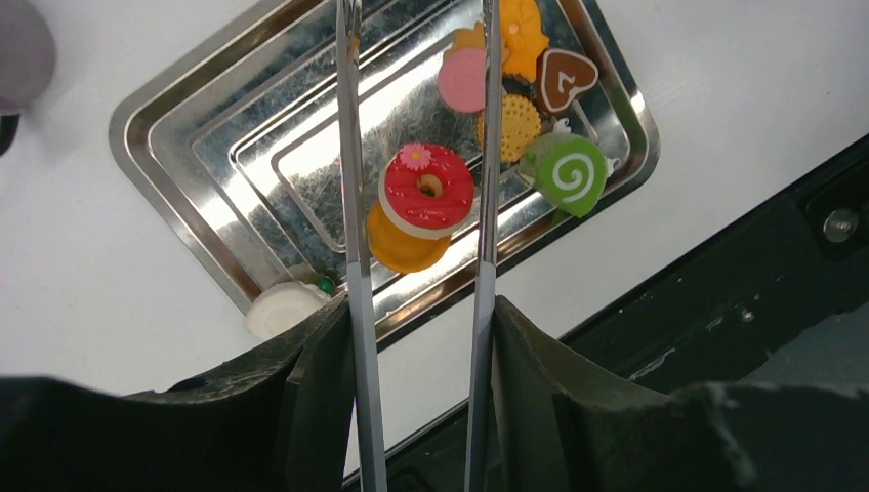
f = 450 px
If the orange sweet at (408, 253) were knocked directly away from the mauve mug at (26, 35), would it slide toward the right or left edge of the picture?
right
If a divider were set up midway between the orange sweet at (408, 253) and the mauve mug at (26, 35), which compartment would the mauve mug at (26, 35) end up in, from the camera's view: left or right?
left
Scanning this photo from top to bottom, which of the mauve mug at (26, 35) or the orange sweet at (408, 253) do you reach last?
the orange sweet
